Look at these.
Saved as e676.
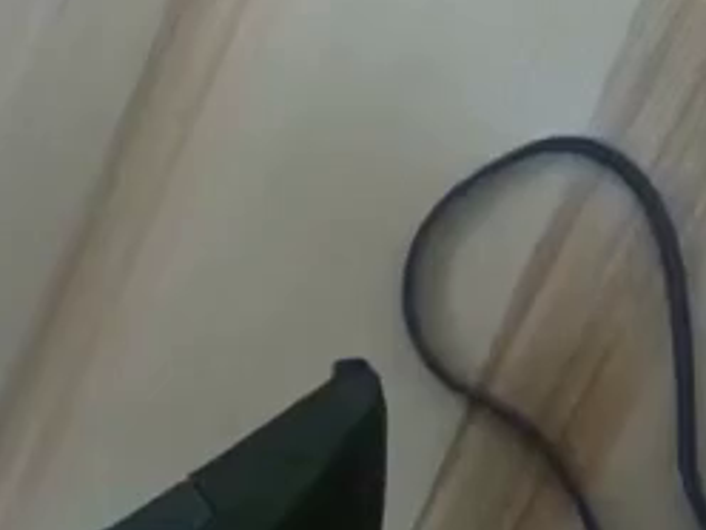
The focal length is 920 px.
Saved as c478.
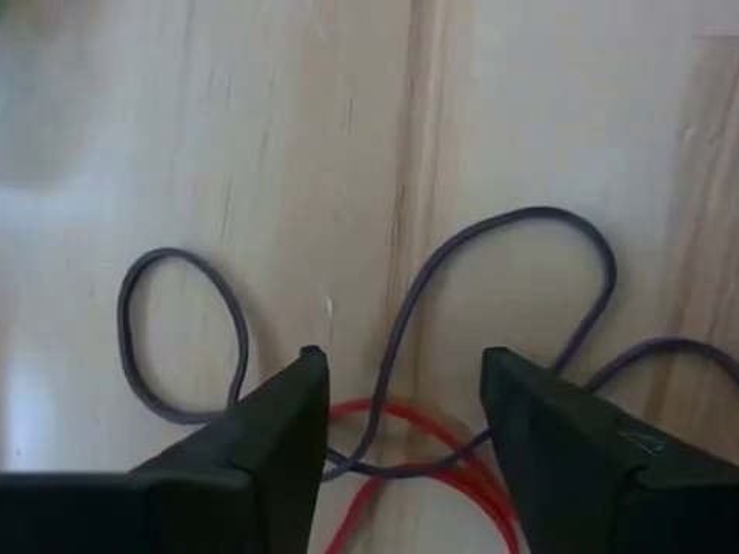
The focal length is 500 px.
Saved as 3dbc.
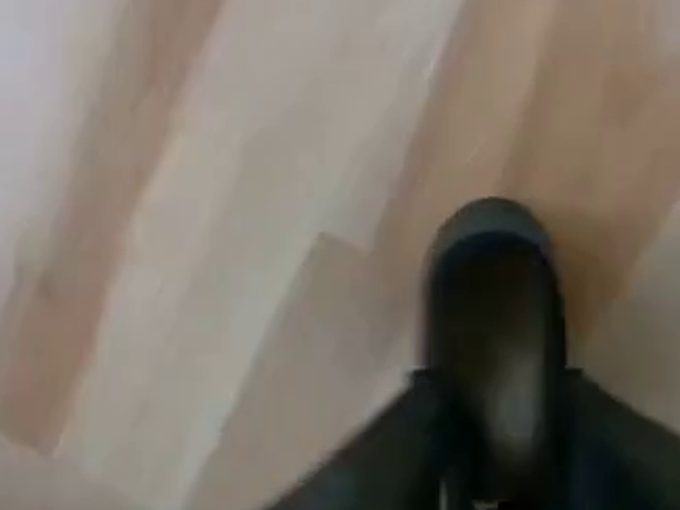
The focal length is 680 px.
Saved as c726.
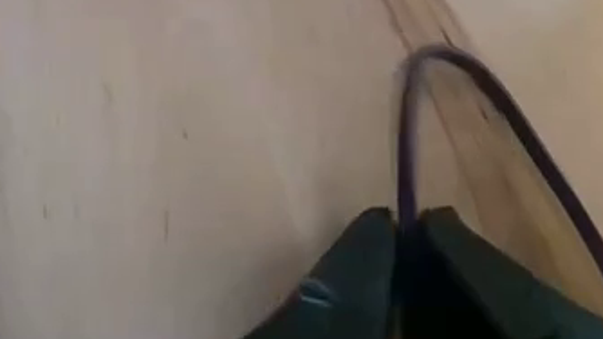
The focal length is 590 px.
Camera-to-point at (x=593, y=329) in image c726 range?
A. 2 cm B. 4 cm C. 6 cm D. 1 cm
C
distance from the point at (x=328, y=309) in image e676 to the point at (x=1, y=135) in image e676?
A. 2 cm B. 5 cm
B
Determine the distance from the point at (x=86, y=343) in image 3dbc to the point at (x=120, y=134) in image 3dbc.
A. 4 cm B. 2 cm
A
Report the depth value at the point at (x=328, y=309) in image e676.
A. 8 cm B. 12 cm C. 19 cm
B
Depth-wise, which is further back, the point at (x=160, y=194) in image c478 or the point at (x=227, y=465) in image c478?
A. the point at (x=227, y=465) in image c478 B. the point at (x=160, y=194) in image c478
B
